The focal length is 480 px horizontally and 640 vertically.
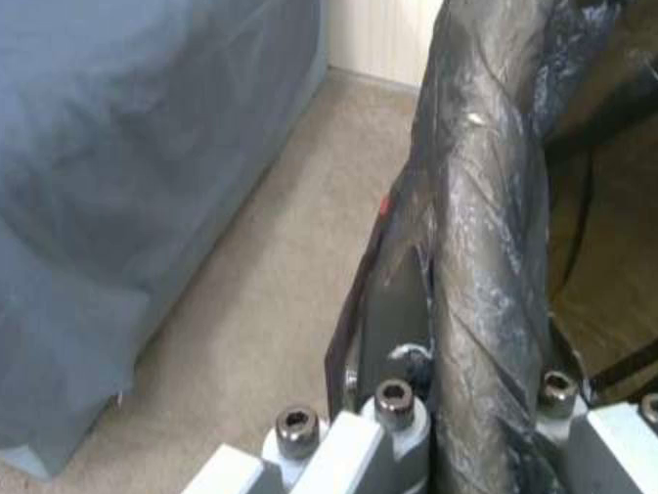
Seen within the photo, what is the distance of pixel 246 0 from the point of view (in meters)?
0.63

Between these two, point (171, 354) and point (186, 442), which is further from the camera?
point (171, 354)

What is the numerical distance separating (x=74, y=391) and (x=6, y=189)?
13.8cm

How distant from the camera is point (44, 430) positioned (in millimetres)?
432

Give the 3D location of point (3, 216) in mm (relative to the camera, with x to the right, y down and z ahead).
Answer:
(-231, -15, 372)

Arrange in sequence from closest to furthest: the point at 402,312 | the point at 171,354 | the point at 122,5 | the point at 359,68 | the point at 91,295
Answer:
the point at 402,312, the point at 91,295, the point at 122,5, the point at 171,354, the point at 359,68

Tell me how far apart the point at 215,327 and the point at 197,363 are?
0.05m

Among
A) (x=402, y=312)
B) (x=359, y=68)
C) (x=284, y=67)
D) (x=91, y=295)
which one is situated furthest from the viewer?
(x=359, y=68)

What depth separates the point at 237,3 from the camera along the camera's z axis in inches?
23.94

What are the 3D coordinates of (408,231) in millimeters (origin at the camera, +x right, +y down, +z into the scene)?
(20, -3, 119)

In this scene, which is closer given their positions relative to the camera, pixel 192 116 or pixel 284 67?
pixel 192 116

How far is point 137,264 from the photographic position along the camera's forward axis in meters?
0.50

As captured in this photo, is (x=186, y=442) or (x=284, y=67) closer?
(x=186, y=442)

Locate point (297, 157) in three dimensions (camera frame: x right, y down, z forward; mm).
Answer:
(-53, -120, 892)

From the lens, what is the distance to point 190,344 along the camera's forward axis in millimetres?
655

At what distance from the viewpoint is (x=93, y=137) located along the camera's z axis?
437 millimetres

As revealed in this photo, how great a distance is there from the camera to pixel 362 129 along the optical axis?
0.94 metres

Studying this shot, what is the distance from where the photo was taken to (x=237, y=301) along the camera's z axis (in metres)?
0.69

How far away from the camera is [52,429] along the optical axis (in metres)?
0.43

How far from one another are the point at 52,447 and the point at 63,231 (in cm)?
21.6

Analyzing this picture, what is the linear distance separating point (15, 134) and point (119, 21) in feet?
0.48

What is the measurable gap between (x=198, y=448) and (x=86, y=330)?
0.634 ft

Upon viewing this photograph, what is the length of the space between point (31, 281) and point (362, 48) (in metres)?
0.77
